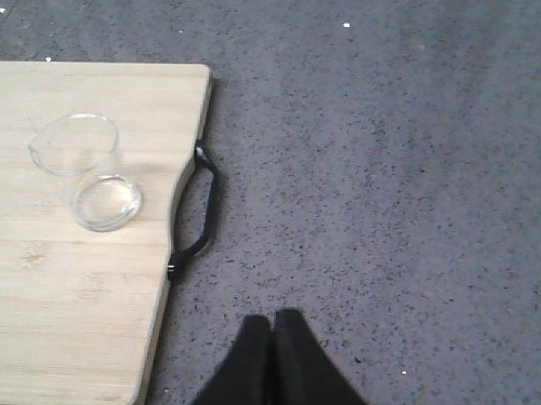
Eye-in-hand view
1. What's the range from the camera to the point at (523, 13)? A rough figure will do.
Its depth is about 49 centimeters.
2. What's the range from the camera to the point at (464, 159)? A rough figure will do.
Its depth is about 39 centimeters.
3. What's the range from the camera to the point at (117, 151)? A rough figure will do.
Its depth is about 37 centimeters.
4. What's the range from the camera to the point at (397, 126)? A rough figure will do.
Its depth is about 41 centimeters.
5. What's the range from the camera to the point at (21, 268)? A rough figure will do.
Its depth is about 32 centimeters.
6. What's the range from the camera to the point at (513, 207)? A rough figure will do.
Its depth is about 36 centimeters.
